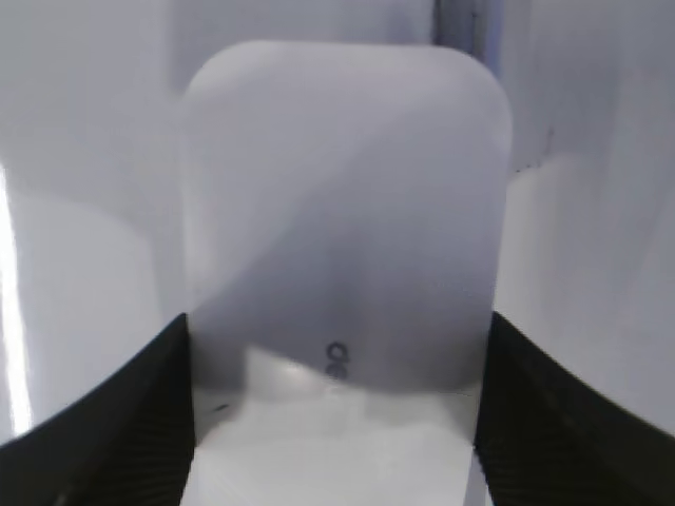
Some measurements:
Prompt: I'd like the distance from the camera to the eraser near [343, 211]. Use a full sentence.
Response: The z-distance from the camera to the eraser near [343, 211] is 9.6 cm.

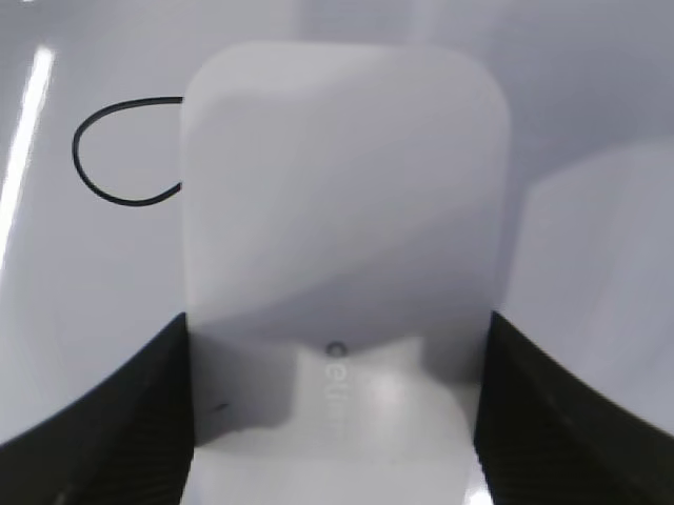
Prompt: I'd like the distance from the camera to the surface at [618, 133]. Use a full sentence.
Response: The z-distance from the camera to the surface at [618, 133] is 17.4 cm.

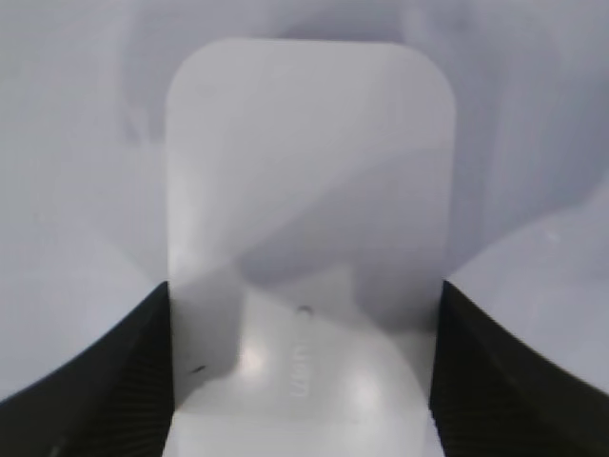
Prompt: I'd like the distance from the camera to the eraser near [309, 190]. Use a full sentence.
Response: The z-distance from the camera to the eraser near [309, 190] is 9.4 cm.

